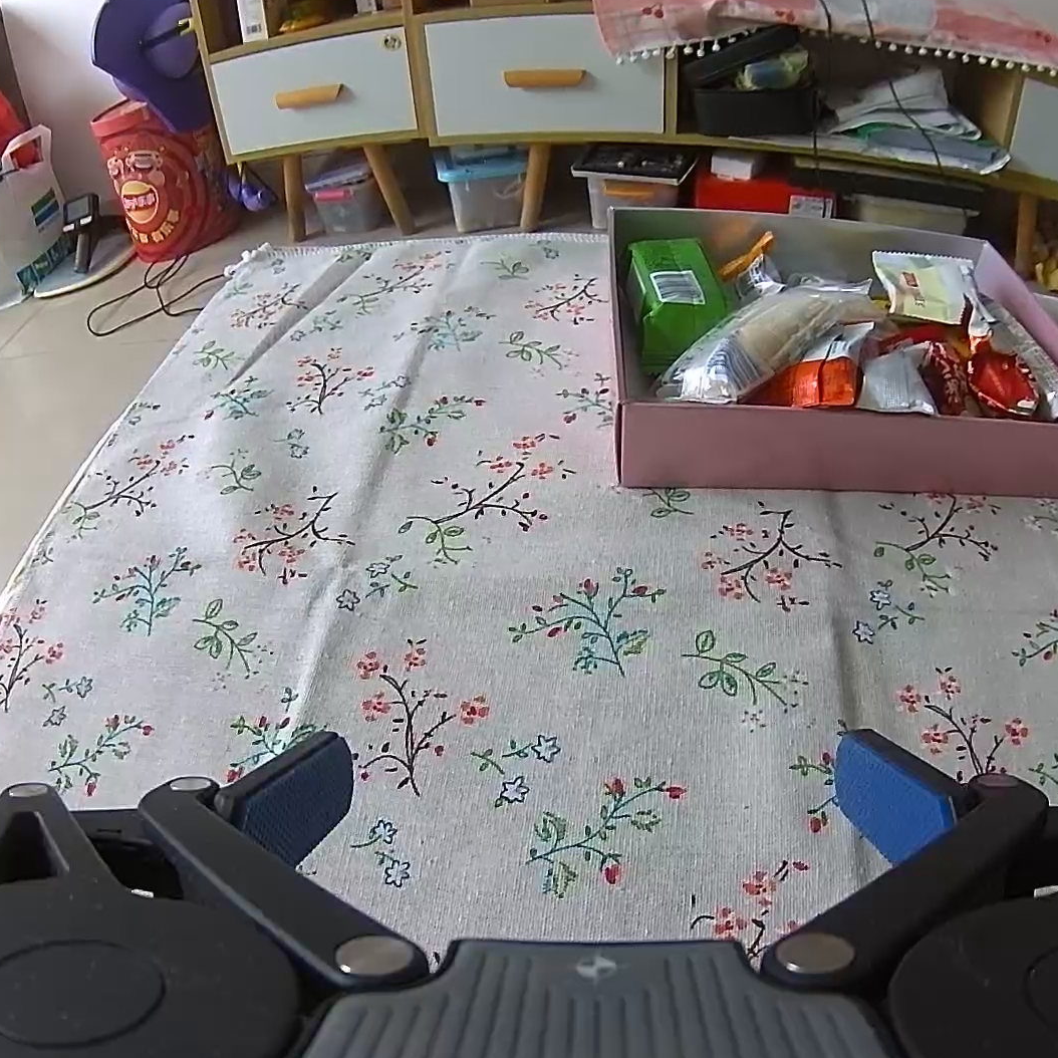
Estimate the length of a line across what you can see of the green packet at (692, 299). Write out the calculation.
Physical size ≈ 4.3 cm
Opposite edges: (636, 310), (724, 294)
Apparent size = √((724 - 636)² + (310 - 294)²) = 89 px
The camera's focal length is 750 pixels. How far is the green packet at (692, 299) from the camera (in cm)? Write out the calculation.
Depth = focal length × physical size / apparent size = 750 × 4.3 / 89 = 36.2 cm
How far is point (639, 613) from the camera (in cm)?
27.7
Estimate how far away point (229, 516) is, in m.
0.312
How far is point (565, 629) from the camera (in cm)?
27.4
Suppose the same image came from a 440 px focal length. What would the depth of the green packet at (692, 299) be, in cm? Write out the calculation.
Depth = focal length × physical size / apparent size = 440 × 4.3 / 89 = 21.3 cm
